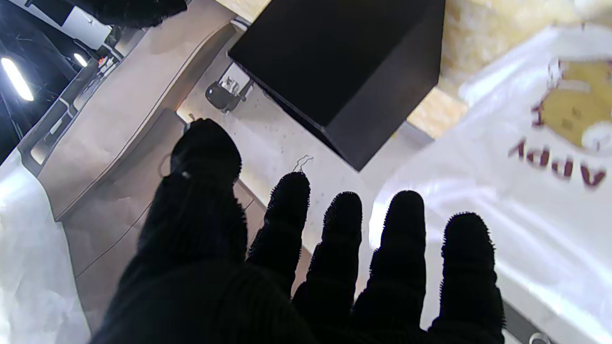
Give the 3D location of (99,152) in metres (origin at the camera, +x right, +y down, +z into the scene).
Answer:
(-0.653, -0.062, 0.906)

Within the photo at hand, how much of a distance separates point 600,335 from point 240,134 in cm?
70.6

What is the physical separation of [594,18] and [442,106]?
23.4cm

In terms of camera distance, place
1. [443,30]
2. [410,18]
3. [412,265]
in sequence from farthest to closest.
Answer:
[443,30] > [410,18] > [412,265]

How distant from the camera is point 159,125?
87.8 centimetres

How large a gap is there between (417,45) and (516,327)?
470mm

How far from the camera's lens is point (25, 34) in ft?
12.39

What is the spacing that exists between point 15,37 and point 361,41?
5.48m

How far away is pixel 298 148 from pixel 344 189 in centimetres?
15.7

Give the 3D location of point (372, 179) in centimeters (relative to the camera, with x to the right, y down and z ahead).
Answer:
(13.3, 1.6, 58.2)

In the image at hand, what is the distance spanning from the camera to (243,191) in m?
0.67

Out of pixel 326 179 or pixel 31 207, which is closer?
pixel 326 179

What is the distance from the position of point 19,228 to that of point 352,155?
3.770 ft

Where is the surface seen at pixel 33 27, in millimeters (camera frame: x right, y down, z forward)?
(-3703, -1953, 3828)

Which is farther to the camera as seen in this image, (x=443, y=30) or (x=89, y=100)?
(x=89, y=100)

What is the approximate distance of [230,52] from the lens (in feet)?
0.96

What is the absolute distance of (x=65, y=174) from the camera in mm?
927

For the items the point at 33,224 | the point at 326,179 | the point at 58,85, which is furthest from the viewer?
the point at 58,85

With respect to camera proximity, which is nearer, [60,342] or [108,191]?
[60,342]

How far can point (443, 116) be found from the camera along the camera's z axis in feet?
1.40

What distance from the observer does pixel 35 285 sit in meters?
0.76

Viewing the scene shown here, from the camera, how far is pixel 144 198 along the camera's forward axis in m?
0.77

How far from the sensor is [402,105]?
1.062 feet
